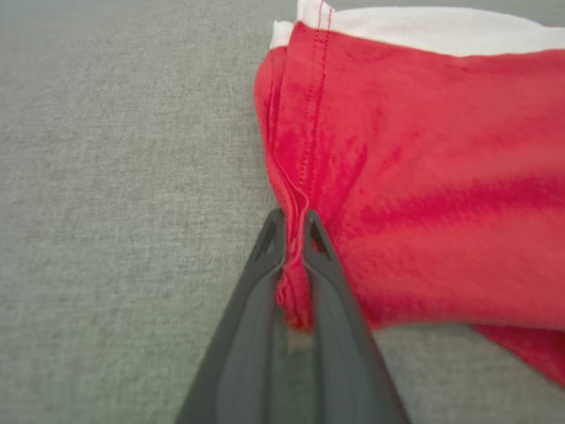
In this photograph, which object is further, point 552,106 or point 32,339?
point 552,106

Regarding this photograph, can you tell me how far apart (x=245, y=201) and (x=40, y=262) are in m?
0.073

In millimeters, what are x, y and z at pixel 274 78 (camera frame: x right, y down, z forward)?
(-3, -59, 124)

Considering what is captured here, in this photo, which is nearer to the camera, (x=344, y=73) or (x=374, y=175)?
(x=374, y=175)

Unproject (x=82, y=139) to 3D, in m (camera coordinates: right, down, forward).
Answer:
(-0.085, -0.031, 0.120)

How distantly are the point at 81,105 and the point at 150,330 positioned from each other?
11.1 cm

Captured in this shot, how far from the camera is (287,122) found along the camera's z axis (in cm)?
11.3

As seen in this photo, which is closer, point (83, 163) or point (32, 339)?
point (32, 339)

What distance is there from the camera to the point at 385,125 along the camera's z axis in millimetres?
112

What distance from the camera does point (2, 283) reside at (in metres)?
0.093

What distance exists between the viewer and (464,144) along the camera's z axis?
10.5cm

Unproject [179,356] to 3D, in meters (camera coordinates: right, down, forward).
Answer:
(-0.029, 0.041, 0.082)

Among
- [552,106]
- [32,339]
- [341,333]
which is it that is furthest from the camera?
[552,106]

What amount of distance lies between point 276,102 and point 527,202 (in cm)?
9.7

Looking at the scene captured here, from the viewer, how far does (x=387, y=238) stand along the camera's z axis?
91mm

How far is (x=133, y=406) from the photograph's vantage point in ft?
0.253

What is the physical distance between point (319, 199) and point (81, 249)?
0.083 m

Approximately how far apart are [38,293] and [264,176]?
84 millimetres

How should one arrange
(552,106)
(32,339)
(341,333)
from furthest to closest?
(552,106), (32,339), (341,333)

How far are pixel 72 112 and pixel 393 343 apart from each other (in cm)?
16.0

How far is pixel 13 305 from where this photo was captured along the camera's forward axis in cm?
9.0

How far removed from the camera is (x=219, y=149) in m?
0.115

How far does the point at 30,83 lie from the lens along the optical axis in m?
0.142
